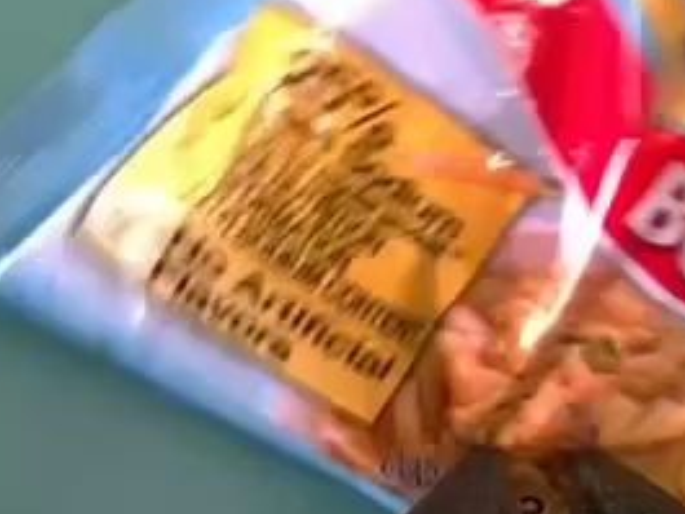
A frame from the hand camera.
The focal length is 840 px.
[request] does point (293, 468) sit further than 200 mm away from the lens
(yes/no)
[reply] No
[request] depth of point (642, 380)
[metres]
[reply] 0.096 m
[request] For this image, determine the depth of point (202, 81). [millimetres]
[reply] 97 mm
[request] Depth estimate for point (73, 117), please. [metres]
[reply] 0.117 m
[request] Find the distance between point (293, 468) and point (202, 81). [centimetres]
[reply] 5.0 cm
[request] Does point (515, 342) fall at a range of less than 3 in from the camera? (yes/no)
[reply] No
